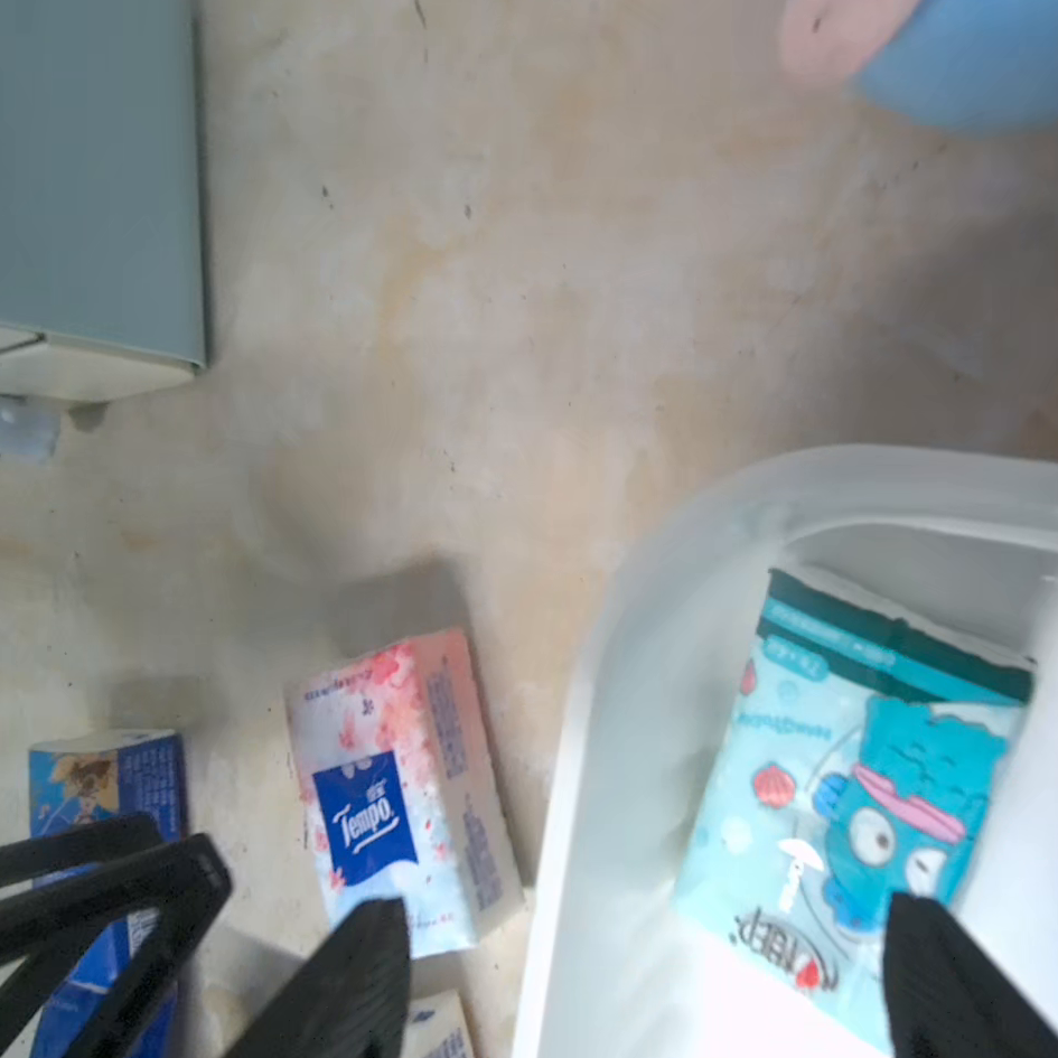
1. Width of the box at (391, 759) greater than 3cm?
yes
